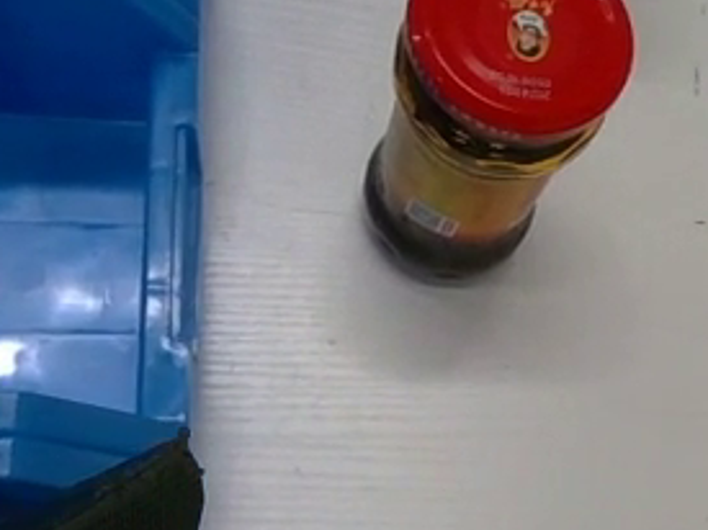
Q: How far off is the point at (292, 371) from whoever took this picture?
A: The point at (292, 371) sits about 0.384 metres away.
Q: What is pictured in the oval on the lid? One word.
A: Face
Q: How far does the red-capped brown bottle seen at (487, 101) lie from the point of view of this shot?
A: 0.277 metres, roughly.
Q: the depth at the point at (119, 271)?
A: Looks like 0.388 metres.
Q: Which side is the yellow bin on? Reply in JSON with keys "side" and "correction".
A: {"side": "left", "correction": "The bin is blue, not yellow."}
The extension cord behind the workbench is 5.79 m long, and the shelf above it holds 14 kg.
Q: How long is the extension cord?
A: The extension cord is 5.79 m long.
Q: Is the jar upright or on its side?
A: The jar is standing upright.
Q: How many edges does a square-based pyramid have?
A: Eight edges
